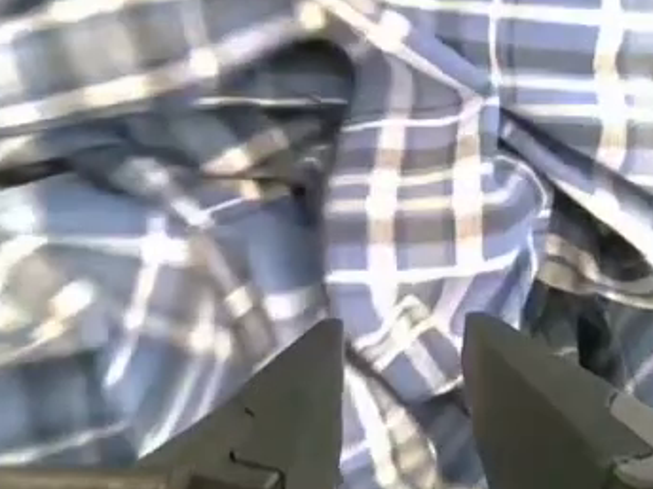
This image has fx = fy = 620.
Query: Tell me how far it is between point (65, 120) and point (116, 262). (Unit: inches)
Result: approx. 1.4 inches
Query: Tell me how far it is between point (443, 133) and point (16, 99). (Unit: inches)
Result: approx. 3.7 inches
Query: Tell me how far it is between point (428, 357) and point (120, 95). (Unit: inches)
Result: approx. 3.5 inches
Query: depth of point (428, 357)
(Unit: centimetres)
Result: approx. 13.8 centimetres
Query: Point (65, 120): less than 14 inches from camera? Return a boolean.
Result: true
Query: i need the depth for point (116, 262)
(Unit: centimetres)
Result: approx. 15.2 centimetres
